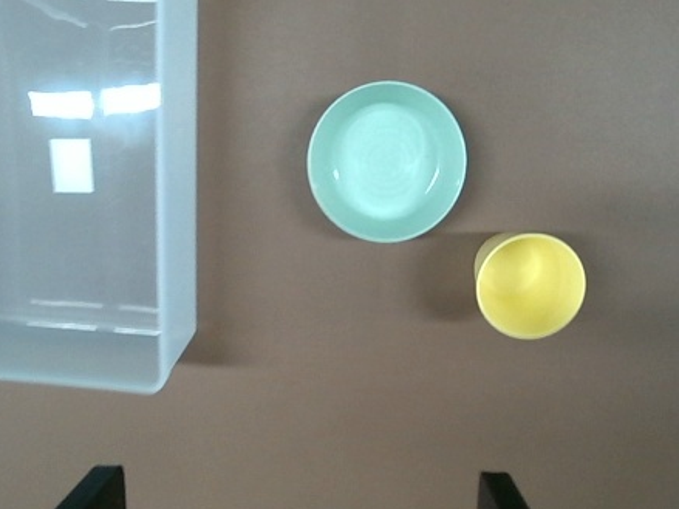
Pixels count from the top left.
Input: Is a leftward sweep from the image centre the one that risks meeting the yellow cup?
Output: no
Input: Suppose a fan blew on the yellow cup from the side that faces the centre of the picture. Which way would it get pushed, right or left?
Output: right
